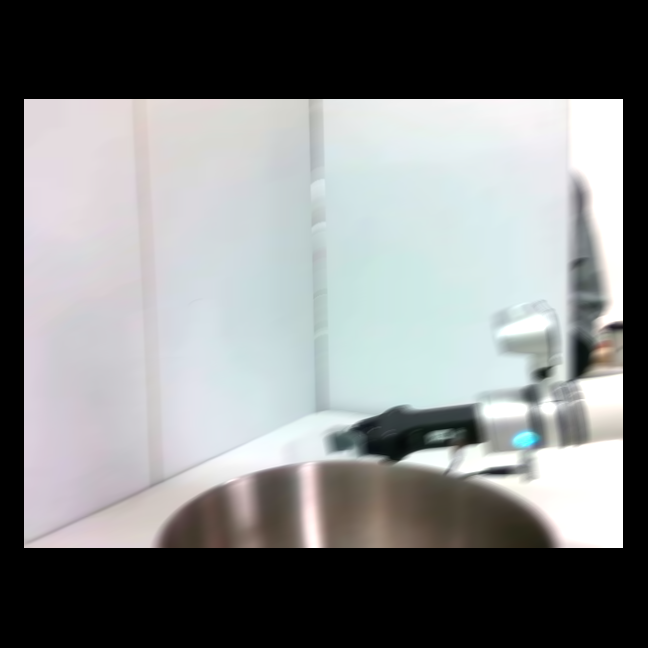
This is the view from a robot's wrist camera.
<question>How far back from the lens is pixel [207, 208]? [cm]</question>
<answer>74.5</answer>
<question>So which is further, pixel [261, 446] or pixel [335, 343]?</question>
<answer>pixel [335, 343]</answer>
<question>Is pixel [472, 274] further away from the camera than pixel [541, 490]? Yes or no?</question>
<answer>yes</answer>
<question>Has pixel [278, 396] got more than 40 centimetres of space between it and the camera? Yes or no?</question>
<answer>yes</answer>
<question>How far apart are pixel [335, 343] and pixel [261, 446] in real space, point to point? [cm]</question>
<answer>28.2</answer>
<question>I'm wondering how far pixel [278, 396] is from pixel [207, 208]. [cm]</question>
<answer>31.6</answer>
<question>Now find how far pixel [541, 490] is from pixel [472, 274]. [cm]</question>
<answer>38.1</answer>
